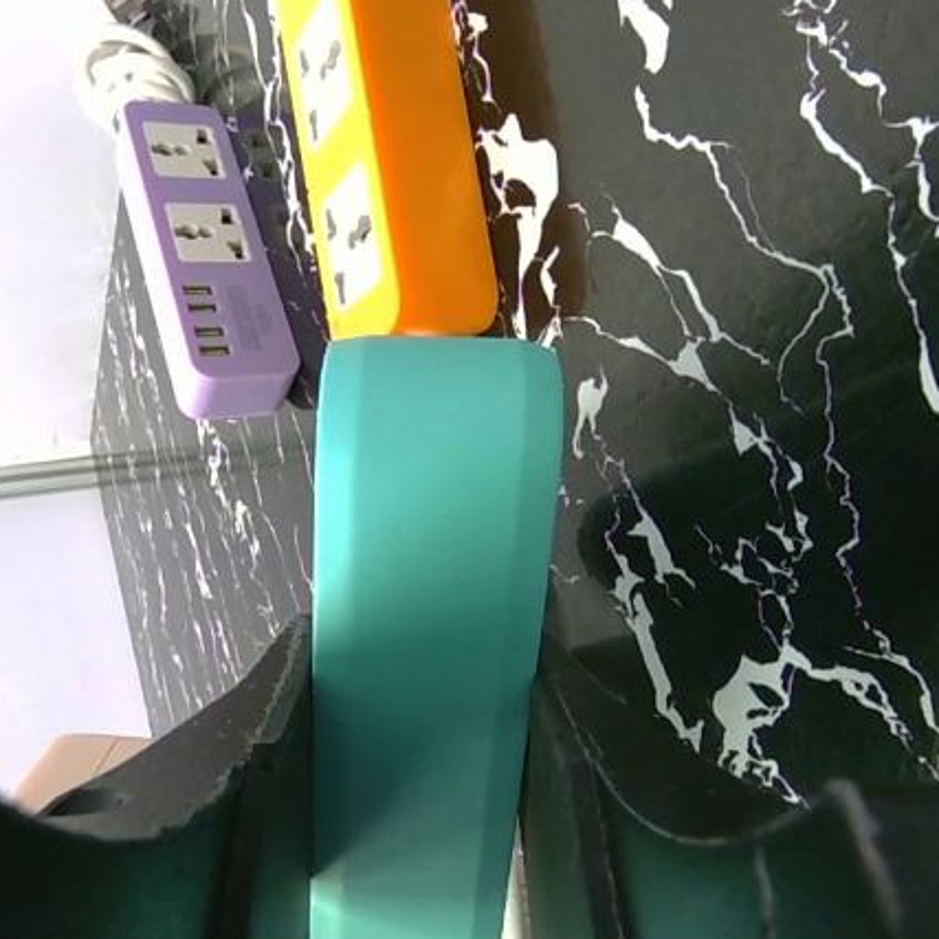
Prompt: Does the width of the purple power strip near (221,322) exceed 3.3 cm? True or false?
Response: True

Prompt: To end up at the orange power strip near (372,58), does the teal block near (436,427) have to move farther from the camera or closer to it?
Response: Farther

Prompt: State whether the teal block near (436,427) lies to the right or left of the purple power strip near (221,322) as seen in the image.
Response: Right

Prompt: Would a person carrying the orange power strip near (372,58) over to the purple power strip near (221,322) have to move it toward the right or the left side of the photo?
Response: Left

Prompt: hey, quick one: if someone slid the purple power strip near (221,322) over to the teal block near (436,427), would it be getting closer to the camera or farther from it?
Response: Closer

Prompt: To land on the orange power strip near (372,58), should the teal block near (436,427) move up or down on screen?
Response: Up

